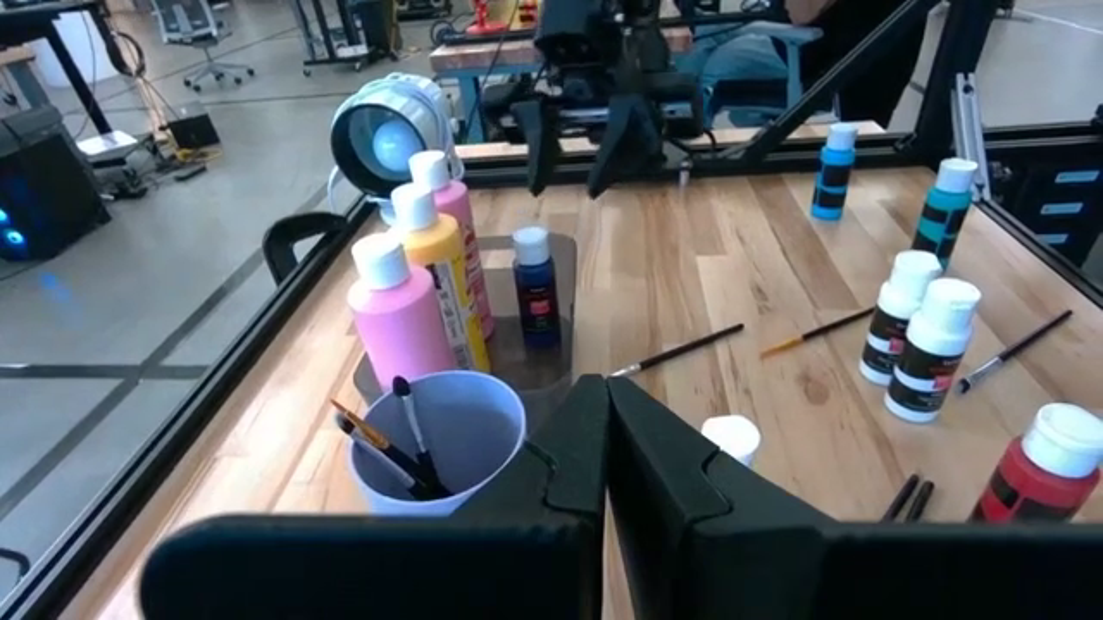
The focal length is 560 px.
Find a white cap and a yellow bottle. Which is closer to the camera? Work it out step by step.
White cap: pixel (376, 250), depth ≈ 30.9 cm
Yellow bottle: pixel (426, 229), depth ≈ 37.2 cm
Compare the depths: 30.9 < 37.2
Closer: white cap
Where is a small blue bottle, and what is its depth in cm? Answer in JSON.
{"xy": [535, 267], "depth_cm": 44.4}
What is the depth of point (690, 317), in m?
0.505
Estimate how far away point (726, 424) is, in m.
0.270
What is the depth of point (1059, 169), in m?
0.688
